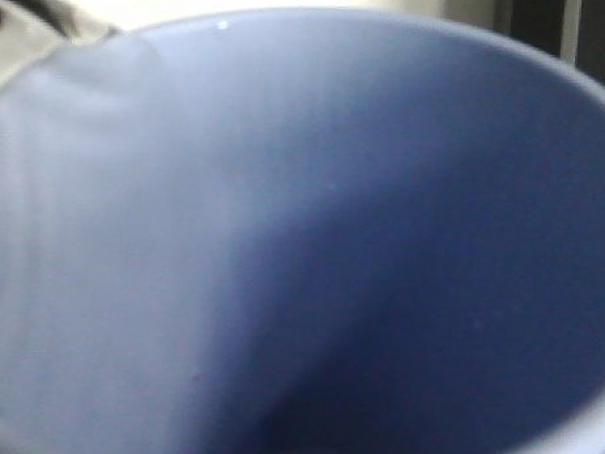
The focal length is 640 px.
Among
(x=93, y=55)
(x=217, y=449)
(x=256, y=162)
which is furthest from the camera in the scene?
(x=217, y=449)

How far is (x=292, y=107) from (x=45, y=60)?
0.134 feet

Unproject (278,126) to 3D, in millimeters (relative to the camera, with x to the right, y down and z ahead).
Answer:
(-4, -18, 114)

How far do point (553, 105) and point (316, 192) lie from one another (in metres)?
0.046

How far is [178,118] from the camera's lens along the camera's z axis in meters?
0.104

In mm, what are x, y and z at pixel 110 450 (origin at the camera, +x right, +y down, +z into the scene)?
(-26, 30, 85)

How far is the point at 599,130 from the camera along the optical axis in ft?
0.266

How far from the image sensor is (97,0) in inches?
15.23

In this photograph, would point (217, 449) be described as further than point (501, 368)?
Yes

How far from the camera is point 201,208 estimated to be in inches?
4.33

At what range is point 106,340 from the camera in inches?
3.83

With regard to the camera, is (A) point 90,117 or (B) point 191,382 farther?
(B) point 191,382

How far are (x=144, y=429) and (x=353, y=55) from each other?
69 millimetres

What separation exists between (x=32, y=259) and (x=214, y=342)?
4.3 centimetres

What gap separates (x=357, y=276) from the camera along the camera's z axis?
0.126 metres

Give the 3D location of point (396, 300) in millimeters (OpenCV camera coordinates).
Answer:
(18, 14, 123)

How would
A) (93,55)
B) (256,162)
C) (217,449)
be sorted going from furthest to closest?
(217,449) → (256,162) → (93,55)

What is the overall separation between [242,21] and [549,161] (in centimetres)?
5.3

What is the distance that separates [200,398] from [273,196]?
42mm

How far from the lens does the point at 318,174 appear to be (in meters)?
0.120

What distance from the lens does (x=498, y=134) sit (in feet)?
0.331

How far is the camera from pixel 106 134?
3.77 inches
